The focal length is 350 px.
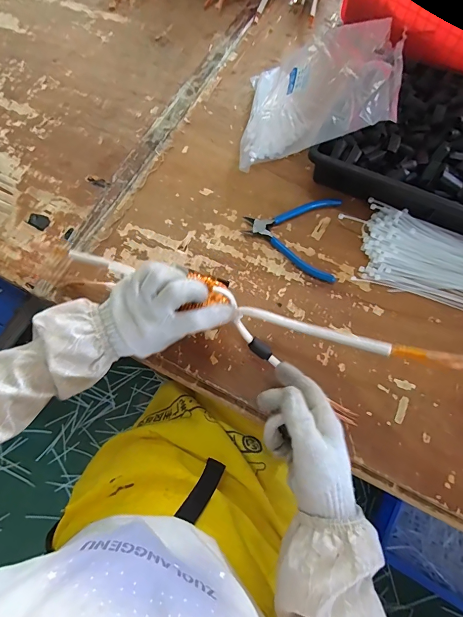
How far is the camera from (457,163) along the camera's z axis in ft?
1.583

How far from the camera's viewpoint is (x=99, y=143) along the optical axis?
1.871 feet

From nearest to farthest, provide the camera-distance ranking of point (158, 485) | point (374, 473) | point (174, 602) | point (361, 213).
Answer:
point (174, 602) < point (374, 473) < point (158, 485) < point (361, 213)

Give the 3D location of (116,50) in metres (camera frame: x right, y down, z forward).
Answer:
(-0.213, -0.481, 0.657)

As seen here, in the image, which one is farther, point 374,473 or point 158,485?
point 158,485

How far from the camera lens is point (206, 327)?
1.245ft

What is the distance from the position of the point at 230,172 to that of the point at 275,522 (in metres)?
0.486

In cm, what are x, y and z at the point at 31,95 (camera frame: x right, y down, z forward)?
(-35.2, -37.4, 62.1)

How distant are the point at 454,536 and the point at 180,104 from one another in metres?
1.225

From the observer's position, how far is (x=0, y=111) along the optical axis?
1.989ft

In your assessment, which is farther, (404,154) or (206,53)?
(206,53)

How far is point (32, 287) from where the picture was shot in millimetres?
482

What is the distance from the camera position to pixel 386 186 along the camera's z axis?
0.480 metres

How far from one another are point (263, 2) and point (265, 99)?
0.308m

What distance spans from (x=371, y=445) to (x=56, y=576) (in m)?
0.327

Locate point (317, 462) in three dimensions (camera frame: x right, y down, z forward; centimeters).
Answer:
(7.9, 14.2, 32.4)

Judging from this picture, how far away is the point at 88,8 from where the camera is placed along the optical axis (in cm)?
70.6

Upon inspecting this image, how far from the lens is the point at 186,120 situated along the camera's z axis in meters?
0.588

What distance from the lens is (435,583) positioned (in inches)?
36.54

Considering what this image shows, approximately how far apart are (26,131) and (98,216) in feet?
0.748

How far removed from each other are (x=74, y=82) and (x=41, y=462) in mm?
1048

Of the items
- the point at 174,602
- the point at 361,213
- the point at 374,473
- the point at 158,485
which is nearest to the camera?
the point at 174,602

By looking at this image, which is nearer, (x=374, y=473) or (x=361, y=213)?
(x=374, y=473)
